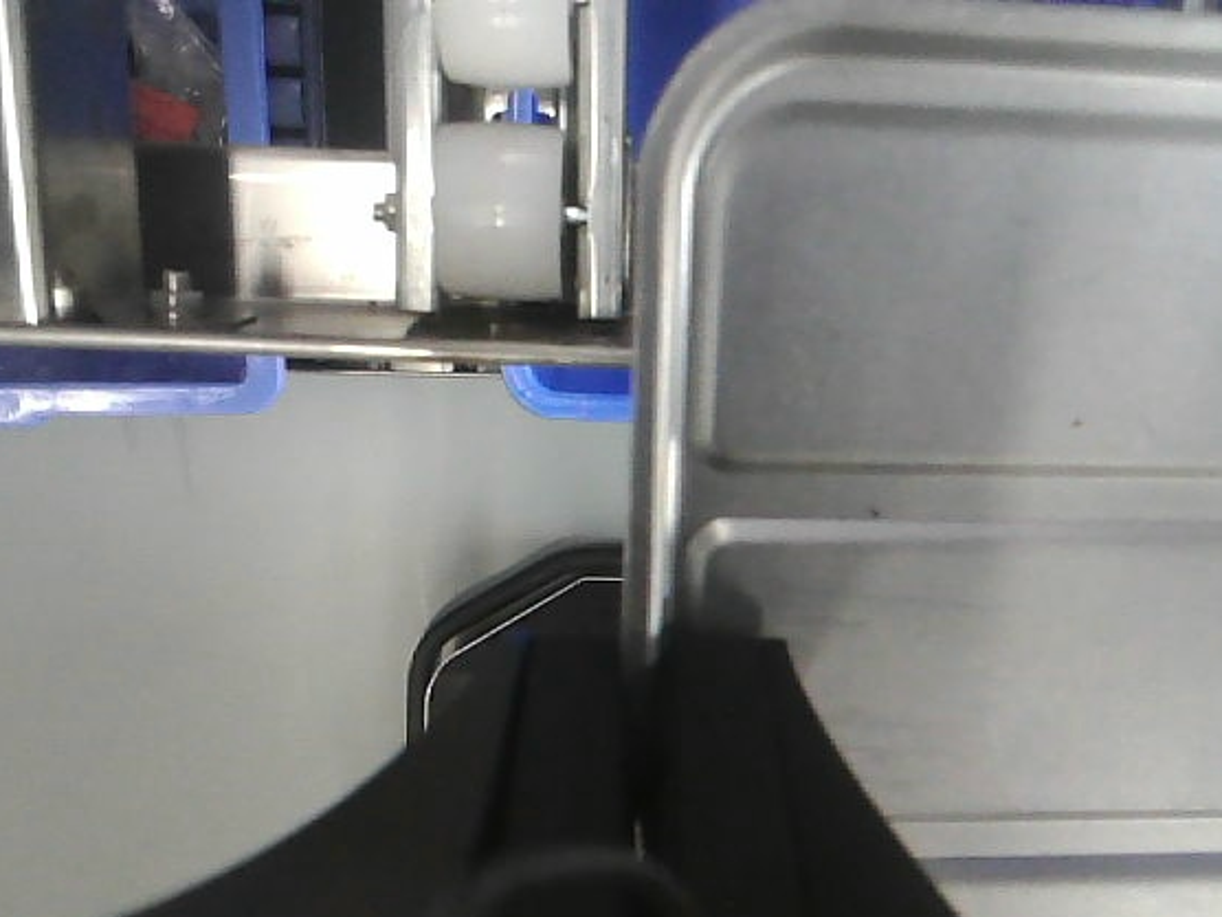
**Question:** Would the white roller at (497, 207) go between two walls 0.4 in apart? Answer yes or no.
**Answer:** no

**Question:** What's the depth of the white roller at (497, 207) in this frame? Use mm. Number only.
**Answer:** 209

